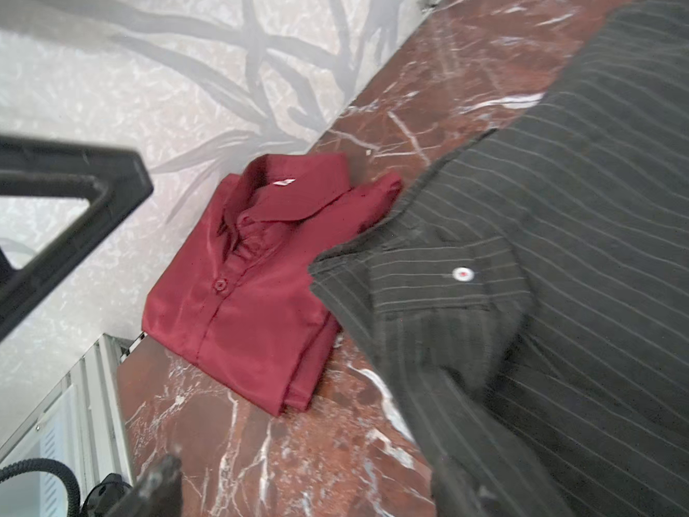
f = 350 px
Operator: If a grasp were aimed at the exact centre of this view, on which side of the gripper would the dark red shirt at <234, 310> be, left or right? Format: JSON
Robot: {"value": "left"}
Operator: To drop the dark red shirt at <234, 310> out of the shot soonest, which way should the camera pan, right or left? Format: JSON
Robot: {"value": "right"}
